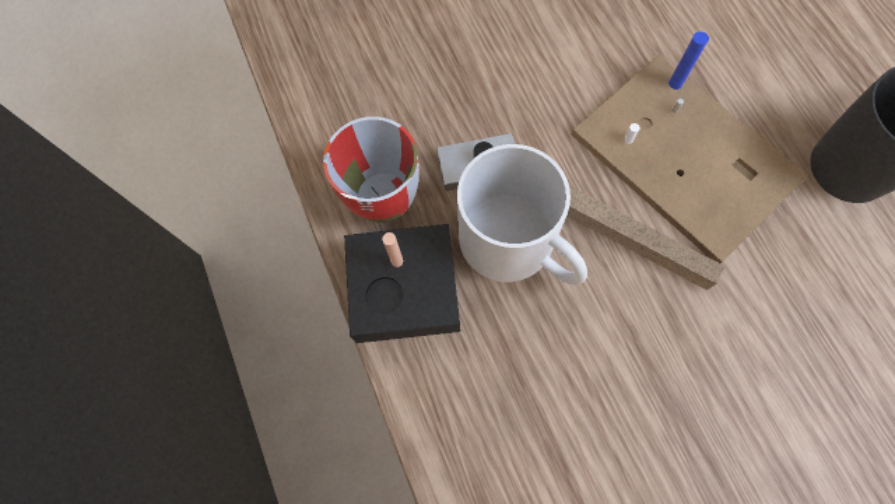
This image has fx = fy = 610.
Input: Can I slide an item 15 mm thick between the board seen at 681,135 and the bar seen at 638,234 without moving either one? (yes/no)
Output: no
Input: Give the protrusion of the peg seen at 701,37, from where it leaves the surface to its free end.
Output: around 65 mm
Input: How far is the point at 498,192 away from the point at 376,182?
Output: around 110 mm
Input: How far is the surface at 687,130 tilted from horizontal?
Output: around 0 deg
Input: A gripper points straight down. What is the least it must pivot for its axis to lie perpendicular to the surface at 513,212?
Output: around 0 deg
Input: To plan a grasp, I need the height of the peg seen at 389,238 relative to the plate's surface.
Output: around 54 mm
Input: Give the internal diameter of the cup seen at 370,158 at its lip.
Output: around 69 mm
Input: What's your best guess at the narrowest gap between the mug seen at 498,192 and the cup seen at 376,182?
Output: around 37 mm
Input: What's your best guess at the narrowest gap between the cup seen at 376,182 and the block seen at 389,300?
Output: around 10 mm
